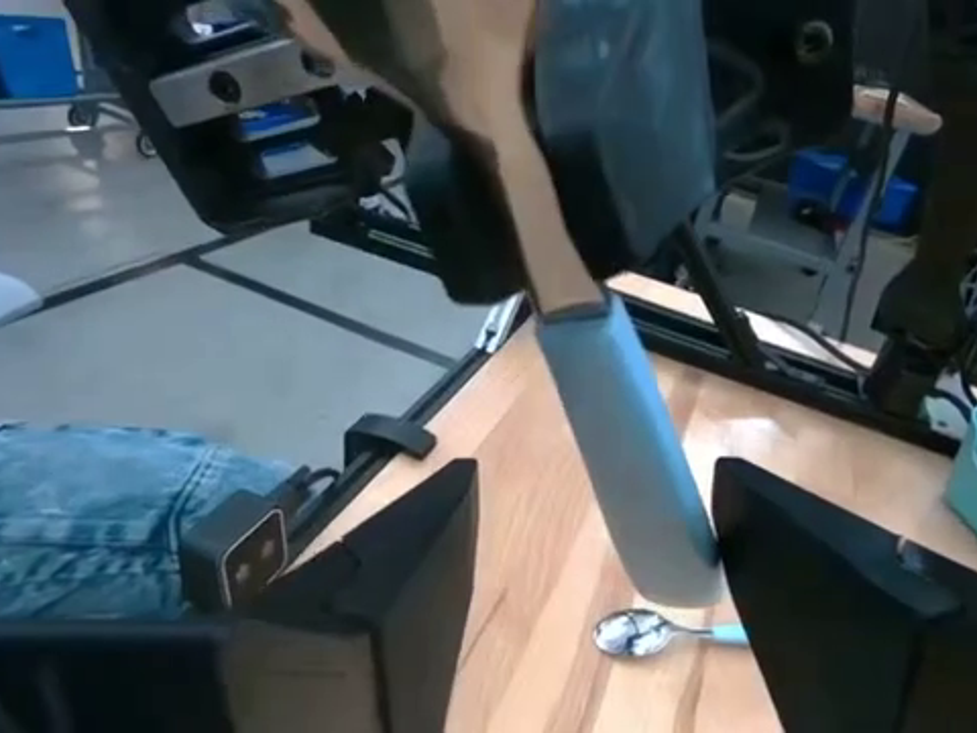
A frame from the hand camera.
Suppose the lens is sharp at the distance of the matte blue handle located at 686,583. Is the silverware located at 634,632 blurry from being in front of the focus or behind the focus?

behind the focus

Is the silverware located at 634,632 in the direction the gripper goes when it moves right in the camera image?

yes

